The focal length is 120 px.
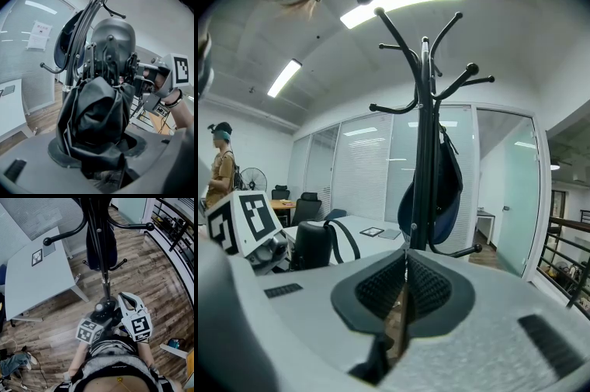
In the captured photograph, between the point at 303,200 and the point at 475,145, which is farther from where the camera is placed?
the point at 303,200

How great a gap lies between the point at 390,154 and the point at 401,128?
399 millimetres

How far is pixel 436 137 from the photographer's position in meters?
0.221

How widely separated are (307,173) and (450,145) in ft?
10.117

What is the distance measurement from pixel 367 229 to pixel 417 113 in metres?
1.632

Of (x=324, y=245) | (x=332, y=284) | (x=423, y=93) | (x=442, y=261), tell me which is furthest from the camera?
(x=423, y=93)

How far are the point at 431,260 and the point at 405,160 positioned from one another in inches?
58.34

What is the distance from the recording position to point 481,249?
0.206 m

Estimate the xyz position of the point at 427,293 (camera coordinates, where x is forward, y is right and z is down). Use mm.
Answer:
(71, 24, 74)

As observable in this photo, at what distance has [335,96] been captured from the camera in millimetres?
2122

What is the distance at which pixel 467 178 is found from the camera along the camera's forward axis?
1.181 metres

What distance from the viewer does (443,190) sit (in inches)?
10.16

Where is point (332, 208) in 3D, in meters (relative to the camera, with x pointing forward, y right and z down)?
(2.008, -1.105, 0.225)

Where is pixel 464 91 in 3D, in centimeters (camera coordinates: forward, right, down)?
(111.5, 95.5, -148.5)

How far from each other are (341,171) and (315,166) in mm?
969

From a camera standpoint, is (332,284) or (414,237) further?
(414,237)

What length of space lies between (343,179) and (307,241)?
1.992 meters

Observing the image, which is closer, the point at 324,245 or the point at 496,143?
the point at 324,245

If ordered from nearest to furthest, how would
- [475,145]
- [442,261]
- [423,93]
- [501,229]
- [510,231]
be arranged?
[442,261]
[423,93]
[475,145]
[510,231]
[501,229]

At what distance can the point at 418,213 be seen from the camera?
21.8 cm

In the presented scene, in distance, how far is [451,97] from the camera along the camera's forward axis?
119.5cm

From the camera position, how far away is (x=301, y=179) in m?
2.507

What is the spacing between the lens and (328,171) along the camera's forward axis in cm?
209.7
